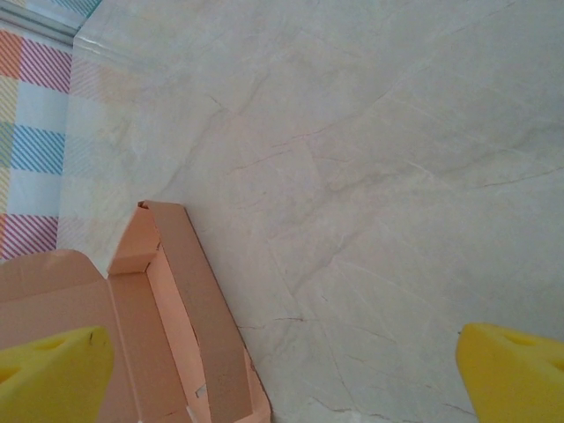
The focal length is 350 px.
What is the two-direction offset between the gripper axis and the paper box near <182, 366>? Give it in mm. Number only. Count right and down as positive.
(-87, 187)
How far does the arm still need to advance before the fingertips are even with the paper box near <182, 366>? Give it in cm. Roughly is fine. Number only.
15
